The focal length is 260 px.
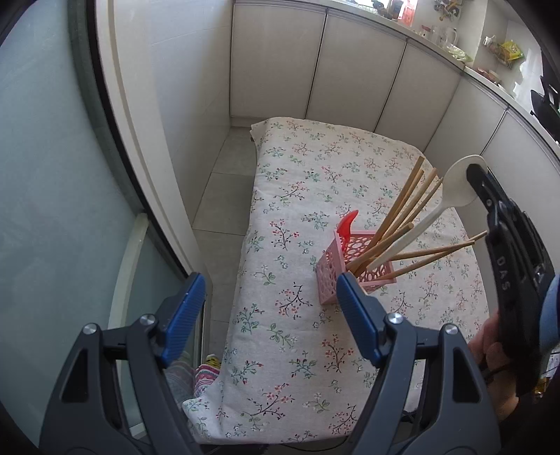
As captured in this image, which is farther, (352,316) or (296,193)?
(296,193)

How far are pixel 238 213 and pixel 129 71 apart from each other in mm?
646

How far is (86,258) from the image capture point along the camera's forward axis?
4.91 inches

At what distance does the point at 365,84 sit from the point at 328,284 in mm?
951

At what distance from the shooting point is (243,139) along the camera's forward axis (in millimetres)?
1016

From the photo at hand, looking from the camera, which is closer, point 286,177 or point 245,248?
point 245,248

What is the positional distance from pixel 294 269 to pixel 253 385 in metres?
0.179

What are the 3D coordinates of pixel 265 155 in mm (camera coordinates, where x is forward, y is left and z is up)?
(479, 8, 149)

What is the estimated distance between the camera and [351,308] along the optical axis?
0.079 metres

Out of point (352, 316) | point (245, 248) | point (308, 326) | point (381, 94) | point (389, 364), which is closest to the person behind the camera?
point (389, 364)

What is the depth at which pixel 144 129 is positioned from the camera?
16.4 cm

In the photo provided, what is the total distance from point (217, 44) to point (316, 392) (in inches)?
36.92

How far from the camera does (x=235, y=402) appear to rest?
0.201m

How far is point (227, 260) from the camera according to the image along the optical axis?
650 mm

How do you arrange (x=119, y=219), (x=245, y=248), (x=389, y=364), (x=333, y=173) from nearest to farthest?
(x=389, y=364), (x=119, y=219), (x=245, y=248), (x=333, y=173)

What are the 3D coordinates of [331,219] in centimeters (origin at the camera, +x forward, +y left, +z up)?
(38.1, -11.4, 0.1)

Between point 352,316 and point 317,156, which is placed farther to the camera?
point 317,156

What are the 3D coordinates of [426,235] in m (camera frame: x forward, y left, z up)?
(0.387, -0.351, -0.034)

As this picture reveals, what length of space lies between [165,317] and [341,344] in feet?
0.893

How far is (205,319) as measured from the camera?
1.600 ft

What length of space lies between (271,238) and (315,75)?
0.830 meters

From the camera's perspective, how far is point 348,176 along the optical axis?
0.468 metres

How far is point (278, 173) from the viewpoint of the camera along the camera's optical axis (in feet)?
1.448
